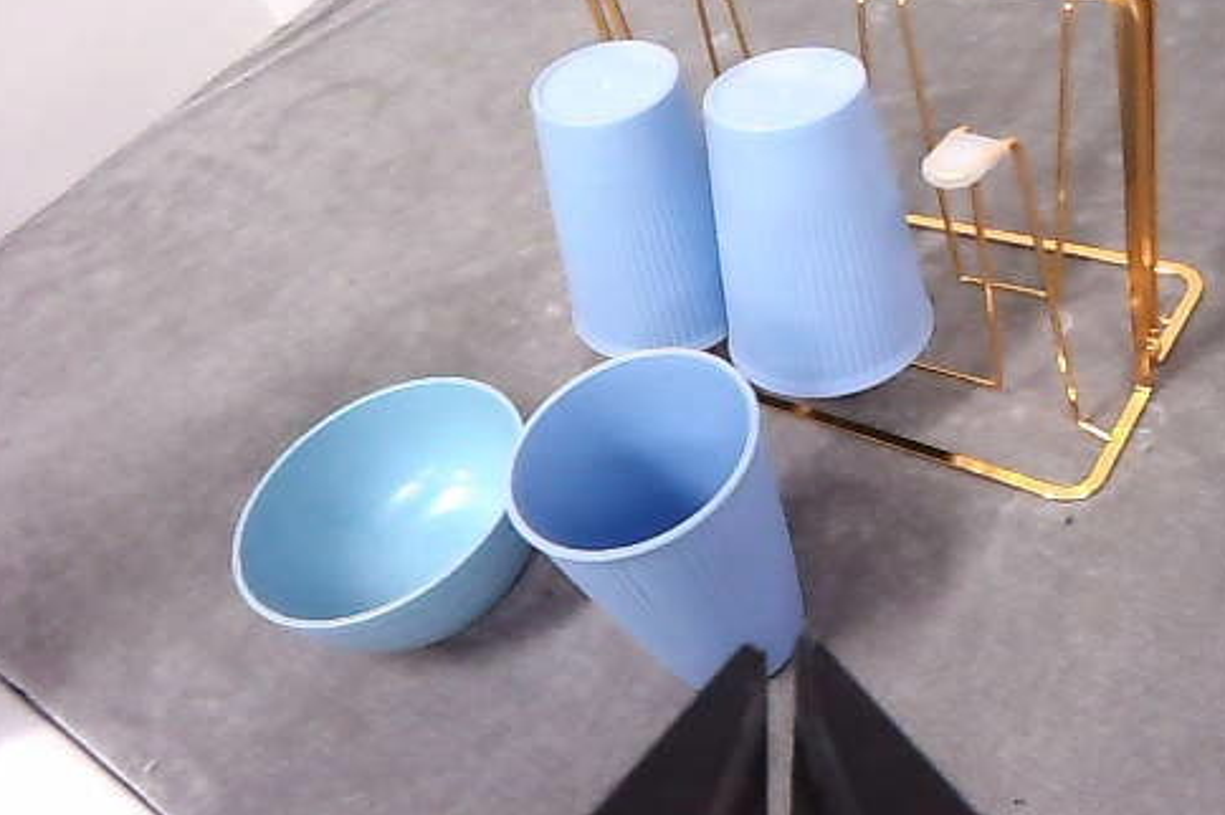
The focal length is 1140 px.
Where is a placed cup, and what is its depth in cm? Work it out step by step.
Location: (656, 502)
Opposite edges: (610, 361), (687, 683)
Span in the image = sqrt((687 - 610)^2 + (683 - 361)^2) = 331 px
True span: about 11.5 cm
Distance = focal length * true span / span in the image = 1140 * 11.5 / 331 = 39.6 cm
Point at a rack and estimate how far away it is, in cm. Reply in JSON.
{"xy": [1135, 213], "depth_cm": 38.0}
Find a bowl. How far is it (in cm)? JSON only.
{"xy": [380, 517], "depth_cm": 49.1}
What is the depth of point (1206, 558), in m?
0.391
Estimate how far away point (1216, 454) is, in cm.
41.7
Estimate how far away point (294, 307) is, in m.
0.651
